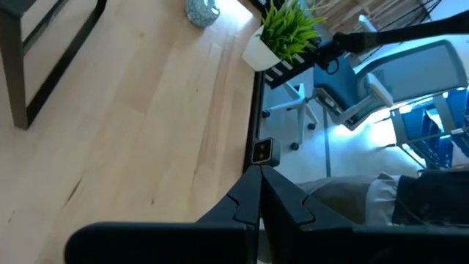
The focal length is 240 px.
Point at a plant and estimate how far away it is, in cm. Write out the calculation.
Pixel: (289, 33)
Endpoints: (262, 21), (315, 38)
Span in pixels = √((315 - 262)² + (38 - 21)²) = 56 px
True span ≈ 10.7 cm
Distance = focal length × true span / span in pixels = 240 × 10.7 / 56 = 45.9 cm
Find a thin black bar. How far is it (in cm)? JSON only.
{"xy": [13, 47], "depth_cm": 13.5}
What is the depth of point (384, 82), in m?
1.622
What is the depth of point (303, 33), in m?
0.445
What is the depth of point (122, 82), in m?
0.329
